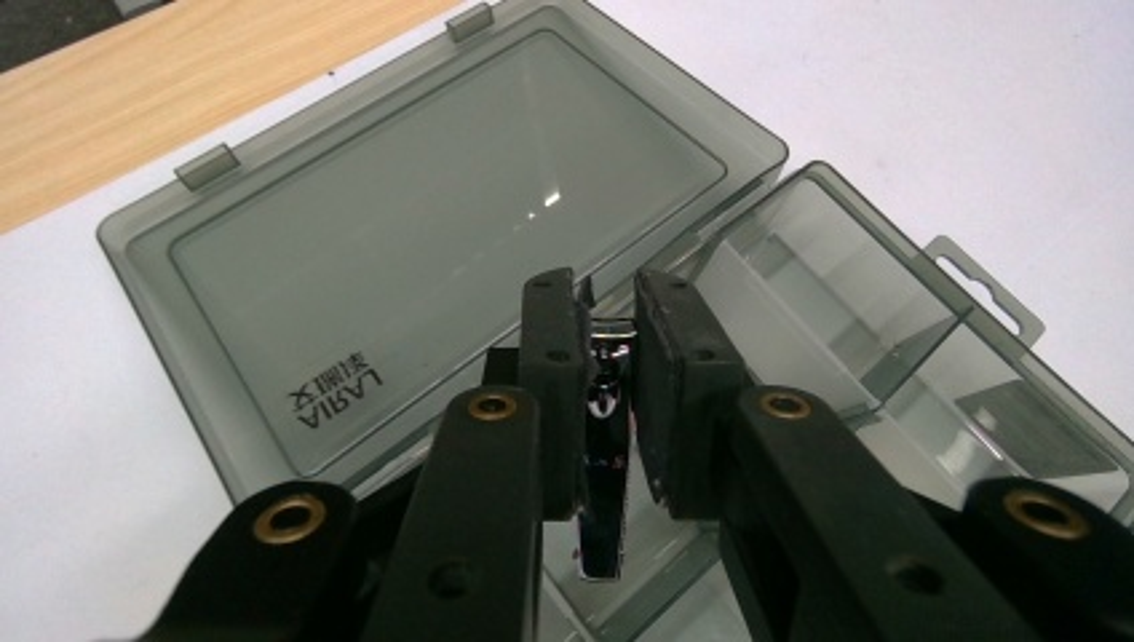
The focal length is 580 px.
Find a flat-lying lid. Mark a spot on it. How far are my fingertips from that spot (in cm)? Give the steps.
Where the fingertips would meet: pixel (619, 331), depth ≈ 11.2 cm
Flat-lying lid: pixel (530, 151), depth ≈ 22.0 cm
Ahead = object depth - fingertip depth = 22.0 - 11.2 = 10.8 cm
Right of the fingertips ≈ -2.4 cm
Down from the fingertips ≈ -6.6 cm
Straight-line distance = sqrt(ahead^2 + right^2 + down^2) = sqrt(10.8^2 + (-2.4)^2 + (-6.6)^2) = 12.9 cm
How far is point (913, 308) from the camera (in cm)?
18.1
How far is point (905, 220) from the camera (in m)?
0.23
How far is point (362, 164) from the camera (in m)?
0.21
